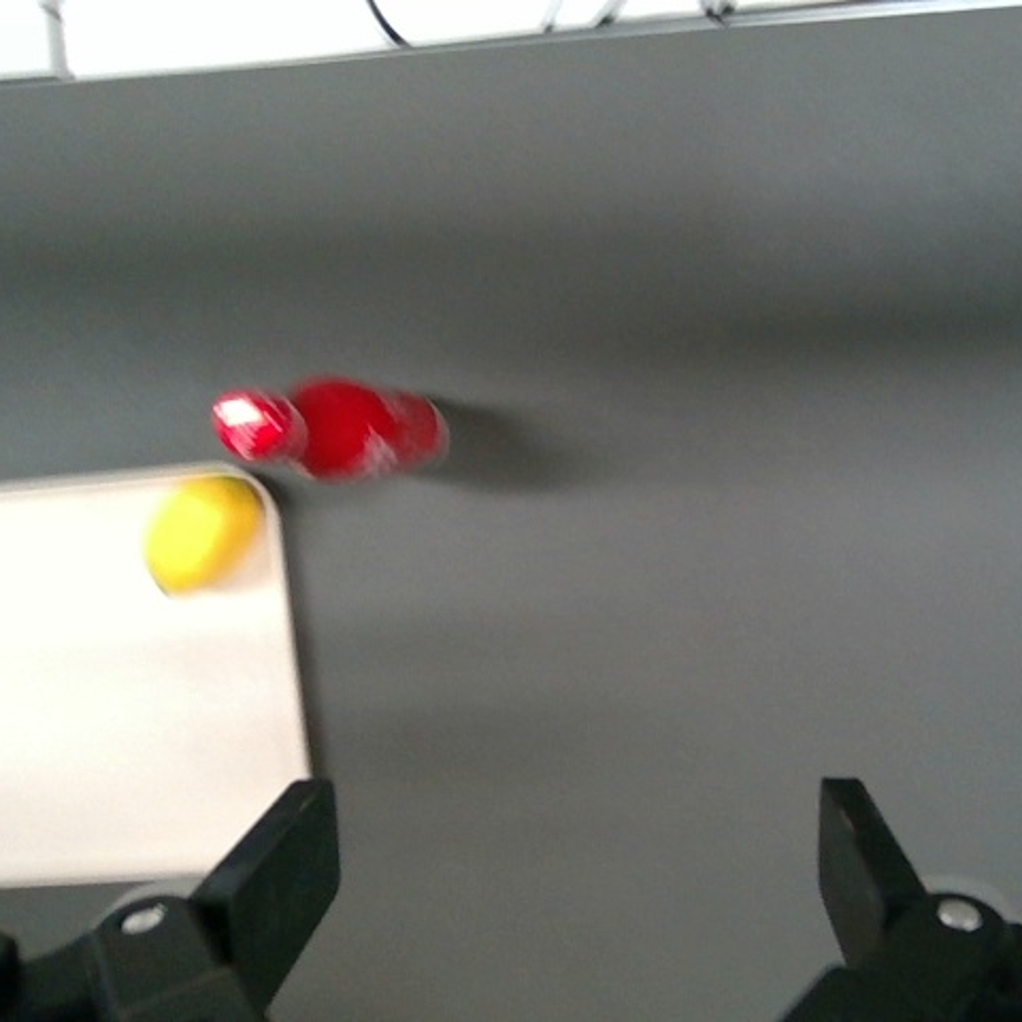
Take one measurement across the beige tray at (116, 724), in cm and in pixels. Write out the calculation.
Actual size ~ 27.4 cm
Edges: (102, 476), (122, 880)
Size in the image = sqrt((122 - 102)**2 + (880 - 476)**2) = 404 px
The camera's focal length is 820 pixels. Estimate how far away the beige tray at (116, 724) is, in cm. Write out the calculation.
Distance = focal length * actual size / size in the image = 820 * 27.4 / 404 = 55.6 cm
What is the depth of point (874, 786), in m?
0.512
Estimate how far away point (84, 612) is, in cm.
54.1
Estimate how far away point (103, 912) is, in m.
0.555
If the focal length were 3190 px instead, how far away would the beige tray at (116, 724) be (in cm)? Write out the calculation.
Distance = focal length * actual size / size in the image = 3190 * 27.4 / 404 = 216.4 cm
